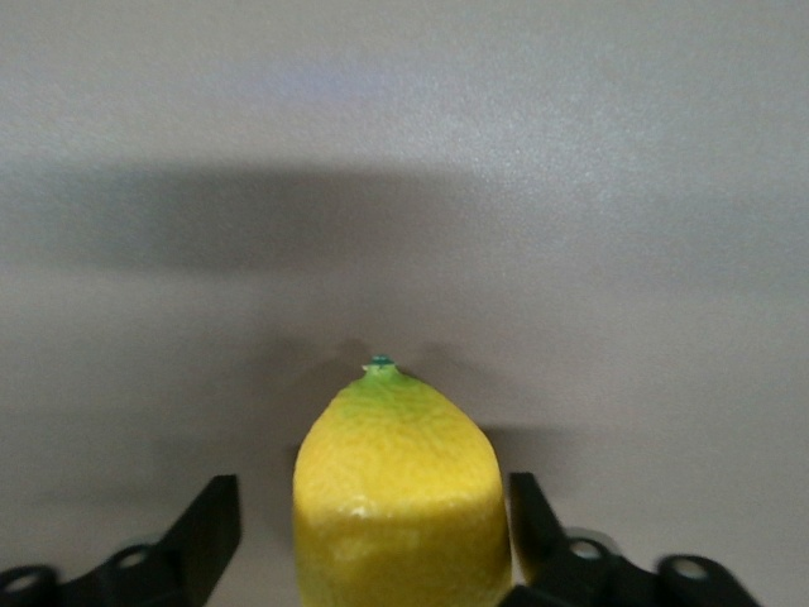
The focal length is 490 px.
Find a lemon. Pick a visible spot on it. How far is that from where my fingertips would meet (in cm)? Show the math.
Where the fingertips would meet: at (375, 483), depth ~ 16.4 cm
Lemon: at (400, 505), depth ~ 10.9 cm
Ahead = object depth - fingertip depth = 10.9 - 16.4 = -5.5 cm
Right of the fingertips ~ 0.9 cm
Down from the fingertips ~ -1.5 cm
Total distance = sqrt(ahead**2 + right**2 + down**2) = sqrt((-5.5)**2 + 0.9**2 + (-1.5)**2) = 5.8 cm
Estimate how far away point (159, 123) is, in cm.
14.2
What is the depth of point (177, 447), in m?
0.16
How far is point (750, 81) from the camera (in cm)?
14.1
